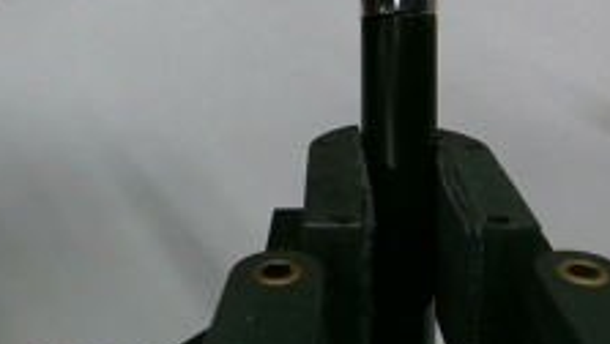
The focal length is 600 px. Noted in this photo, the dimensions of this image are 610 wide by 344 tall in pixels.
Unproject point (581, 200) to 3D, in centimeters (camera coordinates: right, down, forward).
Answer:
(10.8, 1.1, 22.6)

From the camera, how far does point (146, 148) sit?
0.267 metres

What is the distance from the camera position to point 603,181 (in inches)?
9.15

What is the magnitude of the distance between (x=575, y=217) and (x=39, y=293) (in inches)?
7.77

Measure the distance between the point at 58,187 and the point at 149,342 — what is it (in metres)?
0.090

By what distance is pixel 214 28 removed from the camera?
1.103ft

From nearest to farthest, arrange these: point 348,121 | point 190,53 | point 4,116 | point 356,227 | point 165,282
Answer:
point 356,227 → point 165,282 → point 348,121 → point 4,116 → point 190,53

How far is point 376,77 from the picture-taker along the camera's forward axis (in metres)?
0.080

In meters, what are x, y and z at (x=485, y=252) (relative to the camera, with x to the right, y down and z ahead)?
(0.020, 0.009, 0.065)

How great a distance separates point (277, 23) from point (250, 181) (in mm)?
126

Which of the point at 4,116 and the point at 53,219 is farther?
the point at 4,116

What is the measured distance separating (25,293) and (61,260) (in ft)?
0.053

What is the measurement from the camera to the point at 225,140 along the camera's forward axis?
26.7cm

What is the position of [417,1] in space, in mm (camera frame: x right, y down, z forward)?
(15, -23, 77)

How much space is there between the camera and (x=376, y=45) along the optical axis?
0.079m

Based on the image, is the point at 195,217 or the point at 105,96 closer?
the point at 195,217

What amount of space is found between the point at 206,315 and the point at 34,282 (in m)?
0.065

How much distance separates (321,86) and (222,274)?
0.376ft

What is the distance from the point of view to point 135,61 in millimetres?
317

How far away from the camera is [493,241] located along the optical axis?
65 millimetres

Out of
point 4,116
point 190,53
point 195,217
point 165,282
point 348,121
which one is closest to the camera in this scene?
point 165,282

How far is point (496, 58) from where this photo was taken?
0.298 metres

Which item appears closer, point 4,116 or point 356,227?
point 356,227
